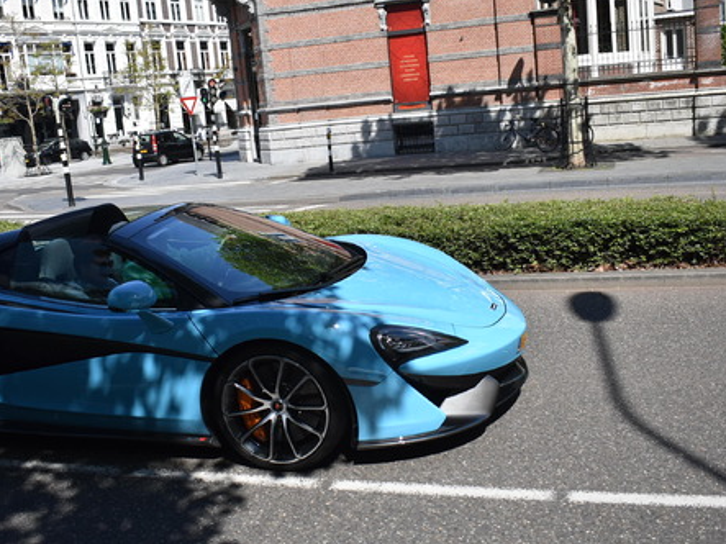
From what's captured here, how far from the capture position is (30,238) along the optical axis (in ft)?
16.0

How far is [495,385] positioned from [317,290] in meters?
1.08

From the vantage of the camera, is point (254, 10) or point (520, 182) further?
point (254, 10)

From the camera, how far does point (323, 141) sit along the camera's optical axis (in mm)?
27875

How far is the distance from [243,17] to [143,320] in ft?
89.7

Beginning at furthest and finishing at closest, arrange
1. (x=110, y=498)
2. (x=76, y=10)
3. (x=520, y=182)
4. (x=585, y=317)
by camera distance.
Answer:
(x=76, y=10) > (x=520, y=182) > (x=585, y=317) > (x=110, y=498)

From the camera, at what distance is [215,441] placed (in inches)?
173

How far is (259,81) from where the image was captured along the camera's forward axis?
29.0 metres

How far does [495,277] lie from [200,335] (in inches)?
158

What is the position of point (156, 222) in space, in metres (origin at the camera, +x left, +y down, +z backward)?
(1.24, -0.30, -4.98)

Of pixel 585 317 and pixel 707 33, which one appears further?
pixel 707 33

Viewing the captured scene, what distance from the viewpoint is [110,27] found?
2357 inches

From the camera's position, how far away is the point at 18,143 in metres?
40.9

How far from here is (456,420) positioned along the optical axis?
4214mm

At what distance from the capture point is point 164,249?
4.66 m

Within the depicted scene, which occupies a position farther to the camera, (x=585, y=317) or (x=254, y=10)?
(x=254, y=10)

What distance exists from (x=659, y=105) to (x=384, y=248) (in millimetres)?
20543

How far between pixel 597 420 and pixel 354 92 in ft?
78.3

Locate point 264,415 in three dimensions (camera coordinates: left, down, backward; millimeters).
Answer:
(506, 736, -4305)

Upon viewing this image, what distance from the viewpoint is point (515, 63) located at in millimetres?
25742

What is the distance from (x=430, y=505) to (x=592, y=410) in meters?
1.42

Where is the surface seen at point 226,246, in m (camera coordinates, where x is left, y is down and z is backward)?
(0.82, -0.15, -4.99)

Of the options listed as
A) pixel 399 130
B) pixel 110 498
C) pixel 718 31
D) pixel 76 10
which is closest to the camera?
pixel 110 498
